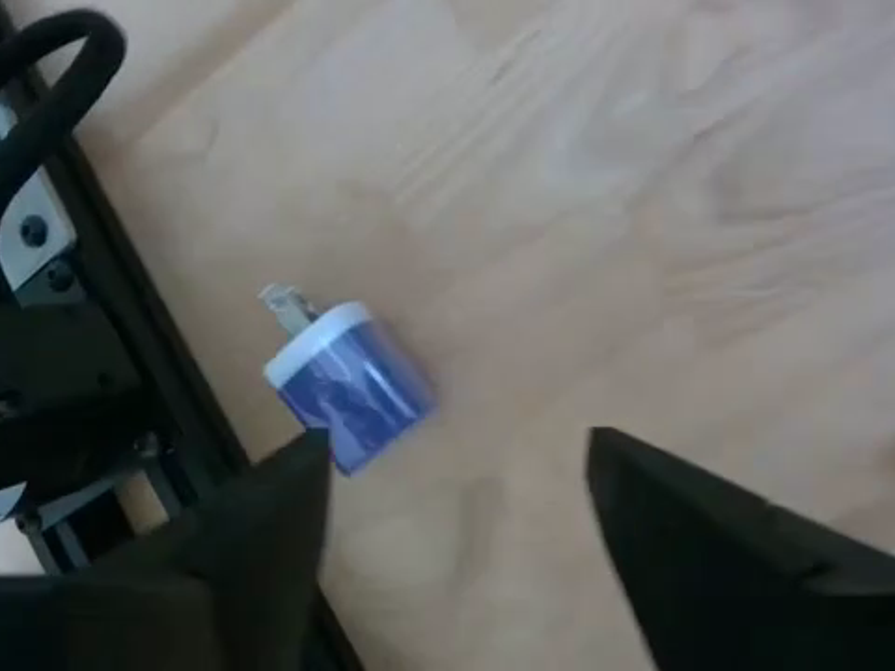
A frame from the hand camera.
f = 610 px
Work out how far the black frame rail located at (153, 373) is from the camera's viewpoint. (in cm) 15.0 centimeters.
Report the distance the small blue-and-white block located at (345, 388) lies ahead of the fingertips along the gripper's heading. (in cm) 5.1 centimeters.
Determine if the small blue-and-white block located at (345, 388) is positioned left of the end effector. Yes.
